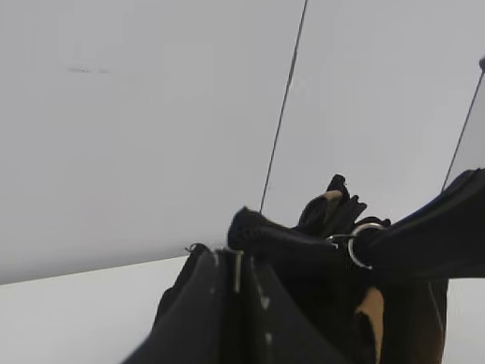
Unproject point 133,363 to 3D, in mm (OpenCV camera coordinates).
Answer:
(-17, 28, 71)

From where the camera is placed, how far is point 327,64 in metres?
0.610

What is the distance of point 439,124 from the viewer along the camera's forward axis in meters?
0.782

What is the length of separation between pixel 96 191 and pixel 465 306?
47.7 cm

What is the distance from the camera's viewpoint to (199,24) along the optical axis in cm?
49.6

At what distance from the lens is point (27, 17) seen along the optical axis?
411mm

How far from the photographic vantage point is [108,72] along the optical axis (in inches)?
18.45

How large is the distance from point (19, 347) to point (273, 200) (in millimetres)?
369

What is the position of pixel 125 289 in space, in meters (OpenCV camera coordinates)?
(-0.131, 0.120, 0.518)

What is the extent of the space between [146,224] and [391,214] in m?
0.455

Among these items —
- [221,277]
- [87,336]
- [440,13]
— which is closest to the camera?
[221,277]

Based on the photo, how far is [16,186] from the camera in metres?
0.472

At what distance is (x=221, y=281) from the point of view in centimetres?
10.0

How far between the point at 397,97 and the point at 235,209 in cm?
30.1

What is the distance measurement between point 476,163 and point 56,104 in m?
0.709

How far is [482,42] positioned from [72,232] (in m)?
0.678

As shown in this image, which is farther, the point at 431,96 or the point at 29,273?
the point at 431,96

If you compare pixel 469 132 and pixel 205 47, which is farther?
pixel 469 132

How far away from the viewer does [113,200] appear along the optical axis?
0.536 metres

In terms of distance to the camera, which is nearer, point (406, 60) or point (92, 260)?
point (92, 260)

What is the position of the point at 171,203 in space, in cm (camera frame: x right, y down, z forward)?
(-9.0, 2.7, 57.8)

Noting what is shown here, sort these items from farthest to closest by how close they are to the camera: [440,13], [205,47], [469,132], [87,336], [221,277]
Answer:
[469,132] > [440,13] > [205,47] > [87,336] > [221,277]

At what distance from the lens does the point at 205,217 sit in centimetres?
61.6
